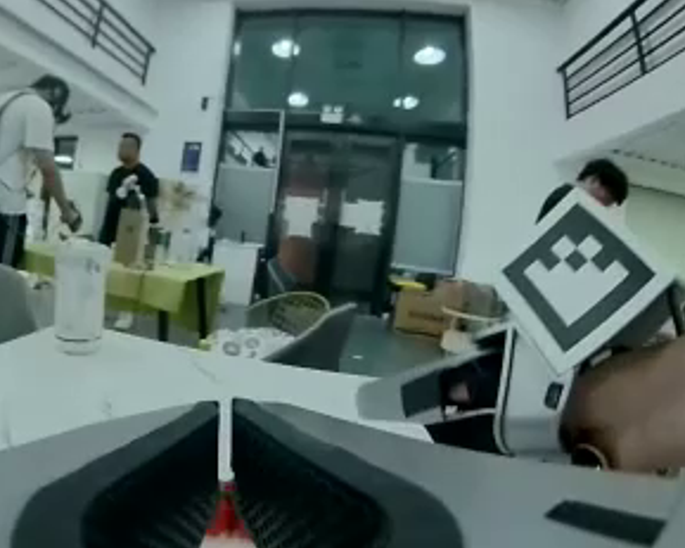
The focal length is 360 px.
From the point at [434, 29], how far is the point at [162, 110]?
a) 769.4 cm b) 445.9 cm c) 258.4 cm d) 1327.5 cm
b
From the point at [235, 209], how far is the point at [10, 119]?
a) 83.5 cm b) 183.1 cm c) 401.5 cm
c
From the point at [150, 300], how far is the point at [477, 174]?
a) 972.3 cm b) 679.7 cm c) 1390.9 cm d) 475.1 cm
d
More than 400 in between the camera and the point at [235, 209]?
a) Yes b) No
b
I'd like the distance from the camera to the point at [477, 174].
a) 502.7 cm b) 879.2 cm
a
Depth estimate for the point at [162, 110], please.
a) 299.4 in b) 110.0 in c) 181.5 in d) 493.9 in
c
